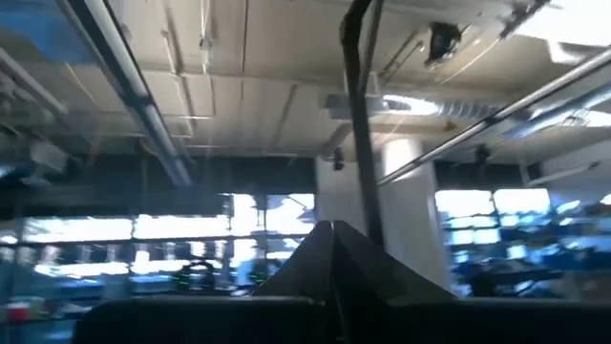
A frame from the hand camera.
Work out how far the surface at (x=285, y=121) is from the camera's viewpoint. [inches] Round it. roughly 152 in
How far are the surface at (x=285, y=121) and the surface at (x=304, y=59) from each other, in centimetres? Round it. roughly 106 cm
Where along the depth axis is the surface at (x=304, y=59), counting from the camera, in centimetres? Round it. roughly 292 cm
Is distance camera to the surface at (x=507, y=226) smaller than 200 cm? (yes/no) no
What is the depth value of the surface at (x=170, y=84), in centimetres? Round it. roughly 312 cm
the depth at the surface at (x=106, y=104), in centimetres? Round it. roughly 339 cm
